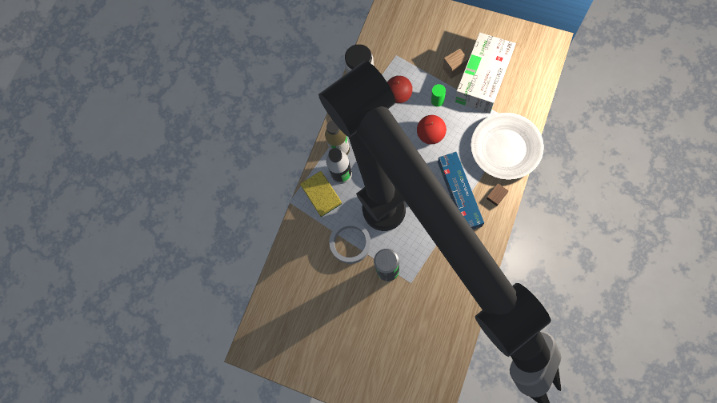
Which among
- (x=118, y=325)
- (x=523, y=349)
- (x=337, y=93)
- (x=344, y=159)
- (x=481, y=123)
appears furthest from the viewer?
(x=118, y=325)

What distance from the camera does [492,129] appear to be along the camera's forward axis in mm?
1409

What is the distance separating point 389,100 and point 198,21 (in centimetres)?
189.2

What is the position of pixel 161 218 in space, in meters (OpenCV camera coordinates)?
(-0.769, 0.067, 2.239)

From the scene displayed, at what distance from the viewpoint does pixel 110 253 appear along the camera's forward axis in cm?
221.7

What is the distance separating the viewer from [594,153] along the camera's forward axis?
217.2 cm

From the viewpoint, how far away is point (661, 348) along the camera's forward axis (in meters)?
1.968

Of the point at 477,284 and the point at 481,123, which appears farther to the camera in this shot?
the point at 481,123

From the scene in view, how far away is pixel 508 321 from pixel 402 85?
71.9 cm

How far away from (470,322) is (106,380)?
1.460 meters

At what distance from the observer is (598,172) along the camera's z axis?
2151 mm

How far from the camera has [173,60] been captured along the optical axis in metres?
2.426

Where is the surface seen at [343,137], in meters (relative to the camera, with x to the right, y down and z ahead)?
(-0.034, -0.149, 1.331)

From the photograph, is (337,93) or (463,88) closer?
(337,93)

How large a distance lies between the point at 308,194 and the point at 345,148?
0.143 m

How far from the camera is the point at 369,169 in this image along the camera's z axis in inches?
41.02

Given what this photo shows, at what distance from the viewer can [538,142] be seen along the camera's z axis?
1.380 m

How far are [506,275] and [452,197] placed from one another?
0.835m

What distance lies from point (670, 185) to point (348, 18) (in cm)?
141.7

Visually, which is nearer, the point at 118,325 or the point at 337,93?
the point at 337,93

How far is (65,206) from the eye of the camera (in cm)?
228.5

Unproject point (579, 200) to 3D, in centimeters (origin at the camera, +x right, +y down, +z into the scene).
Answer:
(82.0, -0.4, 212.8)

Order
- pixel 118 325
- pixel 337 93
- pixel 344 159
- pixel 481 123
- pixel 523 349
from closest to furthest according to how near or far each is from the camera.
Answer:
pixel 337 93 → pixel 523 349 → pixel 344 159 → pixel 481 123 → pixel 118 325
